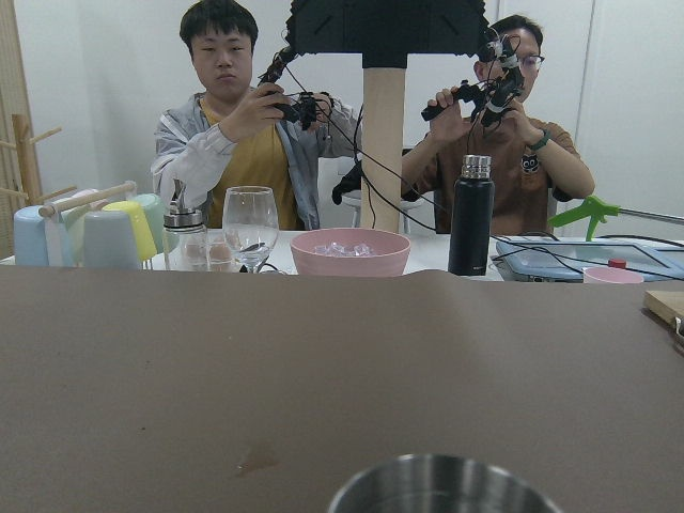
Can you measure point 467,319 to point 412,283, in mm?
approximately 105 millimeters
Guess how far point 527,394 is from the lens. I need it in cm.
approximately 35.5 centimeters
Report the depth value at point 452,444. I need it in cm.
approximately 30.1 centimeters
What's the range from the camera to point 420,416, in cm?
approximately 32.9 centimeters
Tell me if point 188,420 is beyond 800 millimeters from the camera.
no
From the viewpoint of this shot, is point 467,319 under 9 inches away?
no
